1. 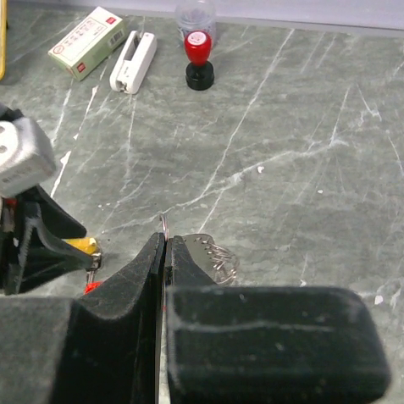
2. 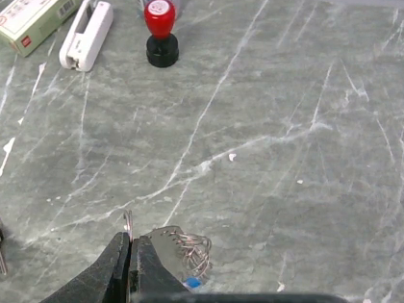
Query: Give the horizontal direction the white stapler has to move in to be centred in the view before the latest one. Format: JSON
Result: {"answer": "right"}
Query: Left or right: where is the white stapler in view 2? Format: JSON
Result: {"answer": "left"}
